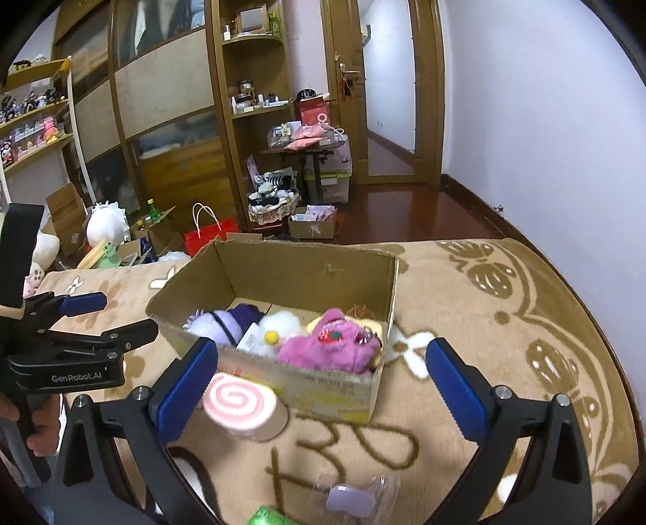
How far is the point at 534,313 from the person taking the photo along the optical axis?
278 millimetres

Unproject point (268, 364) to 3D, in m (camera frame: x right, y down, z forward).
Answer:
(-0.040, 0.071, 0.173)

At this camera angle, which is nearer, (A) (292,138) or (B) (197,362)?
(B) (197,362)

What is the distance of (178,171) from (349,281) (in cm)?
145.3

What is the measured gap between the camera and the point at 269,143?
1.18m

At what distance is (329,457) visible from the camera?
19.0 cm

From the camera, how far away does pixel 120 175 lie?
4.006 feet

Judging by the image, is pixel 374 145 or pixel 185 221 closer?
pixel 185 221

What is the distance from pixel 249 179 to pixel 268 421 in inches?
54.08

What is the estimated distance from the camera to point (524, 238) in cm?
104.6

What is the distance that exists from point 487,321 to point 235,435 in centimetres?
34.1

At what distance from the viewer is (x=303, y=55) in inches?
49.57

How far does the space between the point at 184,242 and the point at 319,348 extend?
1.37 metres

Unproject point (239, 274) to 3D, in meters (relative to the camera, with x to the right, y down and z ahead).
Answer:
(-0.118, 0.009, 0.342)

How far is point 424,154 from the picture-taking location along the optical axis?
1769 mm

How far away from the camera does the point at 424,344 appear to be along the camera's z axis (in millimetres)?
277

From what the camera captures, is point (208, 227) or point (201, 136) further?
point (201, 136)
